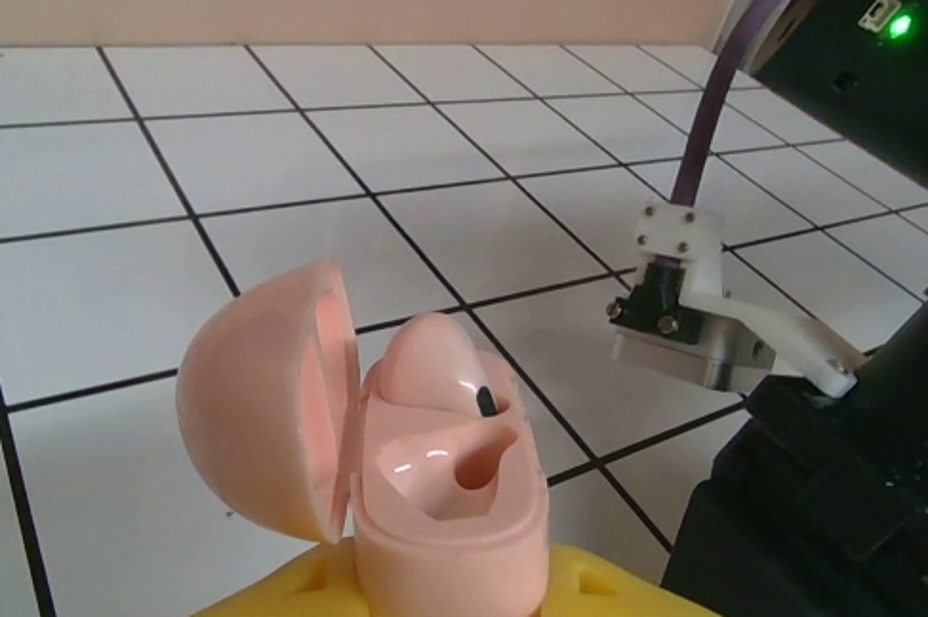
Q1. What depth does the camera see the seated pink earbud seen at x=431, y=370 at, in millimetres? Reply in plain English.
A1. It's 91 millimetres away.

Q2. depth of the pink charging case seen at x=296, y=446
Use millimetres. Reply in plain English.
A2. Looks like 67 millimetres.

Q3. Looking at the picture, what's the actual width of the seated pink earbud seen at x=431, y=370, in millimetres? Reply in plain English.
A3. The seated pink earbud seen at x=431, y=370: about 12 millimetres.

